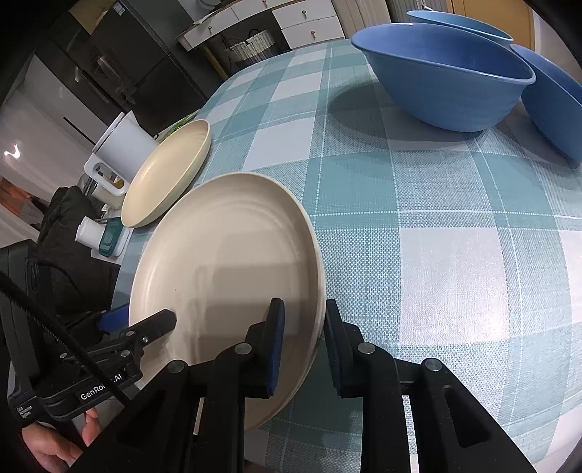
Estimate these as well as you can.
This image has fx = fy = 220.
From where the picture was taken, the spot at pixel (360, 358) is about 7.1 centimetres away.
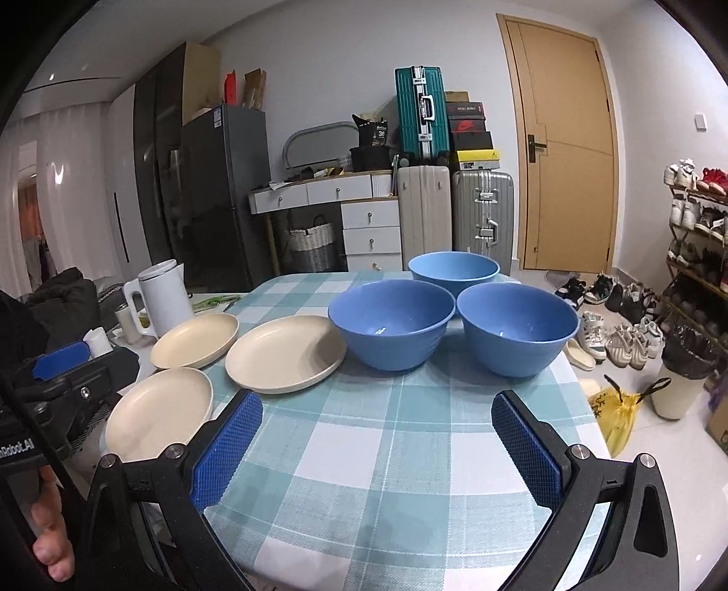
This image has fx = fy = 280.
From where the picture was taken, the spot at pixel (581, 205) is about 165.4 centimetres away.
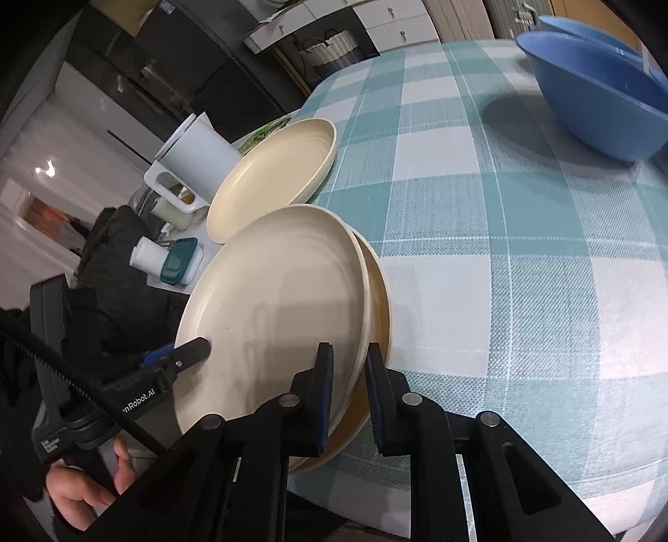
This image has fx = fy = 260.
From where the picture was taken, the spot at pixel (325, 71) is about 113.5 centimetres away.
